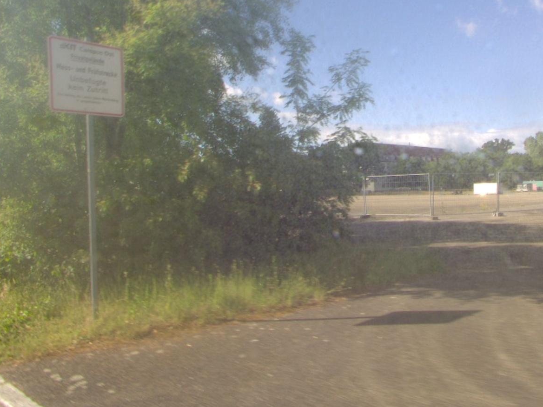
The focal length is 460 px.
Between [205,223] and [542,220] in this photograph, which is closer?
[205,223]

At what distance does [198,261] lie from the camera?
704 cm

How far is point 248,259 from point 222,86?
3.43 m

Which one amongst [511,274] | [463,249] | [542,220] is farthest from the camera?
[542,220]

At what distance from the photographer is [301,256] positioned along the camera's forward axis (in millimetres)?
7092

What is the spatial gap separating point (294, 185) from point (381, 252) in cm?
289

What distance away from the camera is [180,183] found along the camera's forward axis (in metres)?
7.04

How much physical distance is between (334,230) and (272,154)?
1.69 metres

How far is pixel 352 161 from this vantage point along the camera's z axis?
27.1ft

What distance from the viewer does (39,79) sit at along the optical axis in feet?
24.1

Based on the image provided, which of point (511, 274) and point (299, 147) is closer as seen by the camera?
point (511, 274)

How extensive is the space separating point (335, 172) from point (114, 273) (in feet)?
13.8

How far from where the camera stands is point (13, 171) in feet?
21.0

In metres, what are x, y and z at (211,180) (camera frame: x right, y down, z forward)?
(-0.97, -0.37, 7.71)

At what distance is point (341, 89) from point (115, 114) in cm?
488

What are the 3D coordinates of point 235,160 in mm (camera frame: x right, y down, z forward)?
(-640, -785, 8619)

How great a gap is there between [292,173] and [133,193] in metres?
2.64

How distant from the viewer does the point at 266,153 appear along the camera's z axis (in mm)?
7970

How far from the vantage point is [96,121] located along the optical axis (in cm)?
689

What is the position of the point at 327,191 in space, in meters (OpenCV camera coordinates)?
(1.10, -0.22, 8.82)

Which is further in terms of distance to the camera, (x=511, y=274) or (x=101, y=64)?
(x=511, y=274)

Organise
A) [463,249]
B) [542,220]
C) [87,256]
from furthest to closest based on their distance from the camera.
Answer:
1. [542,220]
2. [463,249]
3. [87,256]

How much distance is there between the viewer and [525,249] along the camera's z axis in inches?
399
